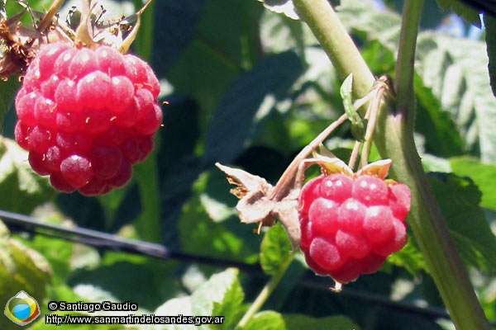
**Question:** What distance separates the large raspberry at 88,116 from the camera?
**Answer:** 16.8 centimeters.

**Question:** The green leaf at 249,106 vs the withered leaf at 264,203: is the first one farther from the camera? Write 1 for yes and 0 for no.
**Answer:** 1

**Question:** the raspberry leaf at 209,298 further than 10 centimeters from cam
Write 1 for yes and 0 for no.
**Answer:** 1

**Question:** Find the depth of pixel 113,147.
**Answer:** 17.1 centimeters.

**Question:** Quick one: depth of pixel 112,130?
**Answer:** 17.1 centimeters.

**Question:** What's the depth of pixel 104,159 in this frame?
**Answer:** 17.0 centimeters.

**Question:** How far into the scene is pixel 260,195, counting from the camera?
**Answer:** 16.7 centimeters.

